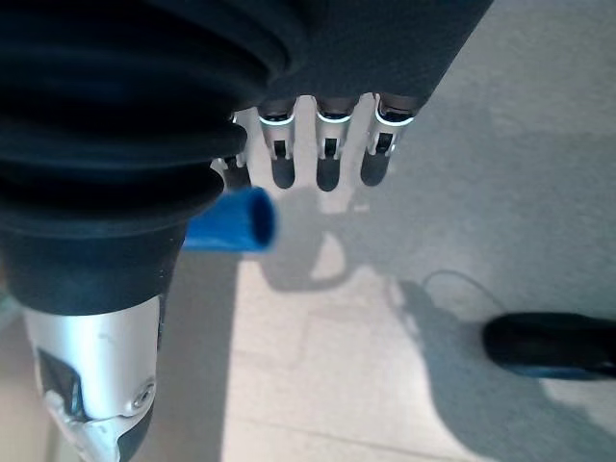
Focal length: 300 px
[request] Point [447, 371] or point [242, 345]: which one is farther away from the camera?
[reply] Point [242, 345] is farther.
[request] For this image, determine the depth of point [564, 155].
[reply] Approximately 14.5 inches.
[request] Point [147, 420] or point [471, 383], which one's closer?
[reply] point [147, 420]
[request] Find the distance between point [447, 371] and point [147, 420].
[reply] Just about 15.4 inches.
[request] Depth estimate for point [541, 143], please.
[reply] Point [541, 143] sits about 14.9 inches away.
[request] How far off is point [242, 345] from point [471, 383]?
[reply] About 13.6 inches apart.
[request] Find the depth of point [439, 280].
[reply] It's roughly 16.2 inches from the lens.
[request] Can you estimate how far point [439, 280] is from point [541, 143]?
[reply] ~8.2 inches
